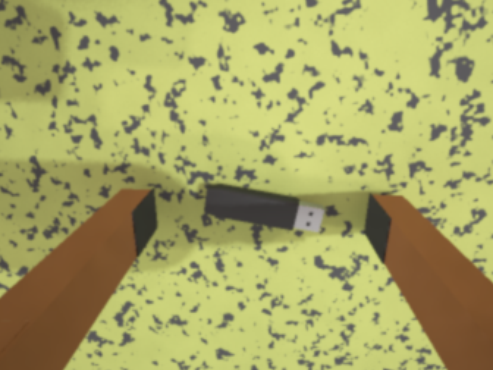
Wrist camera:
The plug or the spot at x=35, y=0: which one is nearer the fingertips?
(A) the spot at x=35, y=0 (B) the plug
(B) the plug

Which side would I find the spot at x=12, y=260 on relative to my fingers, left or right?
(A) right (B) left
(B) left

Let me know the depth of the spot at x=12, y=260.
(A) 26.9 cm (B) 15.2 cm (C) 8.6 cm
(B) 15.2 cm

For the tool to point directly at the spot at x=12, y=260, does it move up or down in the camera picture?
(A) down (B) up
(A) down

